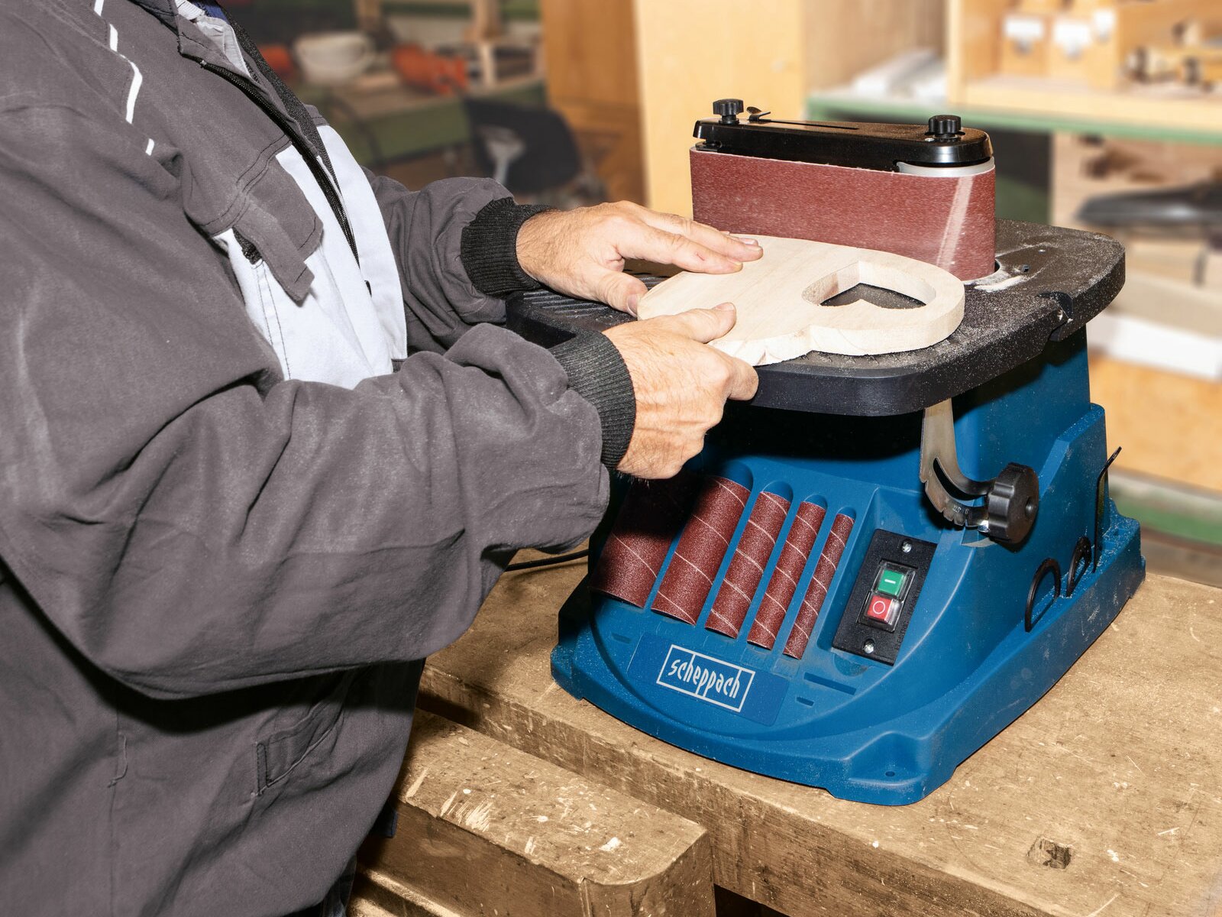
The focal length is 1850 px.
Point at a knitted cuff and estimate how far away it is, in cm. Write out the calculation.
Pixel: (602, 389)
Edges: (580, 334), (626, 452)
Size in the image = √((626 − 580)² + (452 − 334)²) = 127 px
Real size ≈ 7.7 cm
Depth = focal length × real size ÷ size in the image = 1850 × 7.7 ÷ 127 = 112.2 cm
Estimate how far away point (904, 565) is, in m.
1.256
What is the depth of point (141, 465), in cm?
99.8
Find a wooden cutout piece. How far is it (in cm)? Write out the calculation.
Pixel: (803, 293)
Edges: (641, 299), (962, 302)
Size in the image = √((962 − 641)² + (302 − 299)²) = 321 px
Real size ≈ 21.3 cm
Depth = focal length × real size ÷ size in the image = 1850 × 21.3 ÷ 321 = 122.8 cm
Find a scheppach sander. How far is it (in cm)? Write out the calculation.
Pixel: (865, 486)
Edges: (782, 774), (968, 134)
Size in the image = √((968 − 782)² + (774 − 134)²) = 666 px
Real size ≈ 46.2 cm
Depth = focal length × real size ÷ size in the image = 1850 × 46.2 ÷ 666 = 128.3 cm
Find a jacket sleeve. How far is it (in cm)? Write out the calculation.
Pixel: (452, 254)
Edges: (446, 179), (457, 339)
Size in the image = √((457 − 446)² + (339 − 179)²) = 160 px
Real size ≈ 12.9 cm
Depth = focal length × real size ÷ size in the image = 1850 × 12.9 ÷ 160 = 149.2 cm
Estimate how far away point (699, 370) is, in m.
1.152
